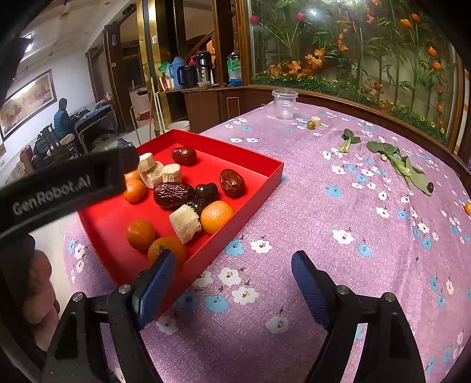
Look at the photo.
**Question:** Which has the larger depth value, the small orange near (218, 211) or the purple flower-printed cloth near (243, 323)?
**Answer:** The small orange

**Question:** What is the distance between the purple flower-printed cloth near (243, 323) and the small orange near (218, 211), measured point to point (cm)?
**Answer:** 10.4 centimeters

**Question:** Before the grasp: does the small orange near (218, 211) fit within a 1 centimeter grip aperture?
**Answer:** No

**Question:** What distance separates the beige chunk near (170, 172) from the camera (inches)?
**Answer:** 8.8 inches

